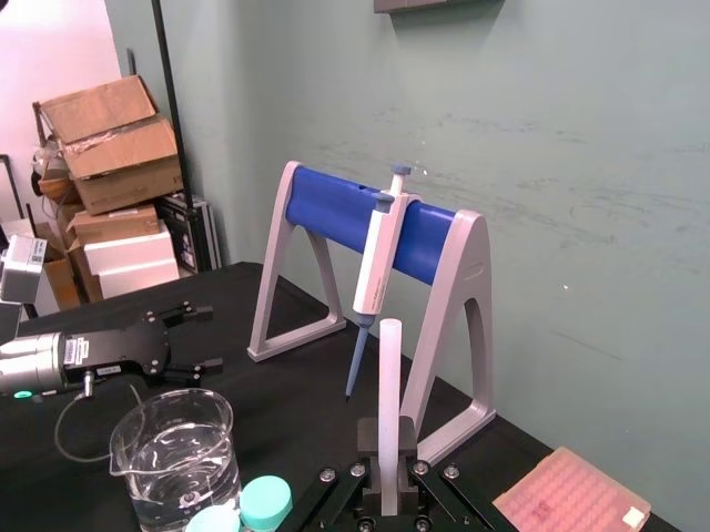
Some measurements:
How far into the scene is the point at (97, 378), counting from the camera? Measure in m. 0.438
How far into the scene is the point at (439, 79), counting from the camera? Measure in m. 0.778
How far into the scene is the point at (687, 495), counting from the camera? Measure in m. 0.642
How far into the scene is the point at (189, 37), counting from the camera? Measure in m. 1.509
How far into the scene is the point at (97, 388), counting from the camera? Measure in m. 0.565
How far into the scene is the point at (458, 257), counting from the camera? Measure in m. 0.365
